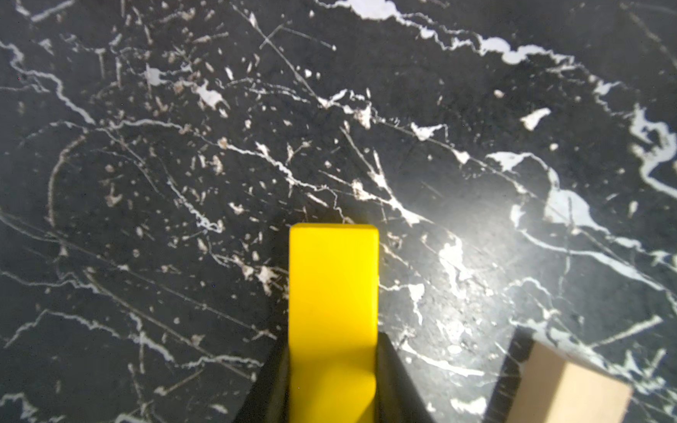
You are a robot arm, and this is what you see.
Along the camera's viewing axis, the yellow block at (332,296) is 81 millimetres out.
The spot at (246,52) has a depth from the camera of 94 millimetres.
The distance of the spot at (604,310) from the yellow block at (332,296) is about 109 millimetres.
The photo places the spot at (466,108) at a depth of 98 millimetres.
